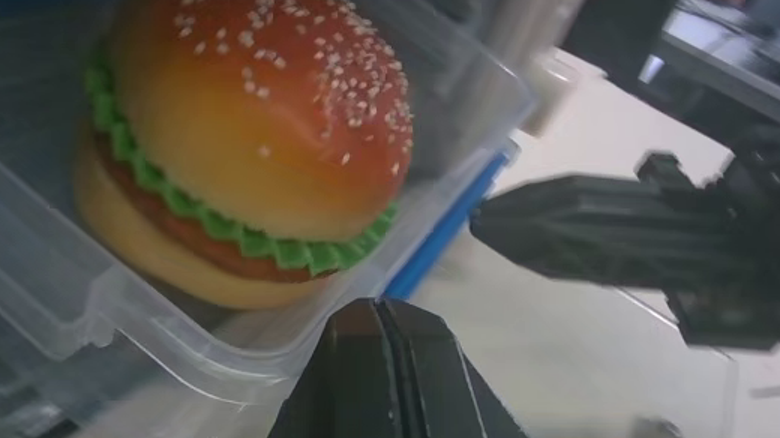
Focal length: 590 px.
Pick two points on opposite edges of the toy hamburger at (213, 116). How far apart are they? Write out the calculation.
True size ≈ 9.2 cm
Edge pixels: (90, 60), (392, 198)
Apparent size = √((392 - 90)² + (198 - 60)²) = 332 px
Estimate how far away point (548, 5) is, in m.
0.25
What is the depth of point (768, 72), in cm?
88.0
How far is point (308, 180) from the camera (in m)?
0.15
